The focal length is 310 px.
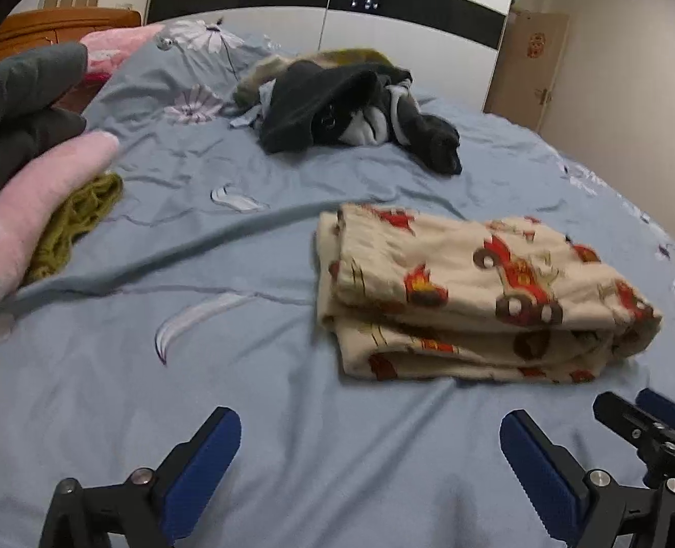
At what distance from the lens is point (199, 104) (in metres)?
0.549

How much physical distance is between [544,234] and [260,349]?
248 millimetres

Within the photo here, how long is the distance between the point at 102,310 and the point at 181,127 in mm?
429

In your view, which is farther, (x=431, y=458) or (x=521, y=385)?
(x=521, y=385)

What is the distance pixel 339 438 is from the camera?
121mm

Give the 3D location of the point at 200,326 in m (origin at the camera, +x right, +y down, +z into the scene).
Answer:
(-0.081, 0.029, 0.170)

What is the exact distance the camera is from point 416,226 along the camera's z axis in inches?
8.30

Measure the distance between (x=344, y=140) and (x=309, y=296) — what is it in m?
0.331

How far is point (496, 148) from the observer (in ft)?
1.999

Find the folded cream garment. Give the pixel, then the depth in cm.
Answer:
[485, 300], 14.3 cm

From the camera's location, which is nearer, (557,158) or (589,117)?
(557,158)

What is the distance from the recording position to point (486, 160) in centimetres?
51.6

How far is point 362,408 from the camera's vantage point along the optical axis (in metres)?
0.134

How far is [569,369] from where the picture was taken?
0.161 metres

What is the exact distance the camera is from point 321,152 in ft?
1.398

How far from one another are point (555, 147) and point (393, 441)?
309.1 cm

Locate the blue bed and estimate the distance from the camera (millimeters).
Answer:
(261, 469), 110 millimeters

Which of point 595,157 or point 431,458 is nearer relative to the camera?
point 431,458

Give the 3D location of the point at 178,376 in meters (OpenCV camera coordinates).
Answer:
(-0.085, 0.051, 0.143)
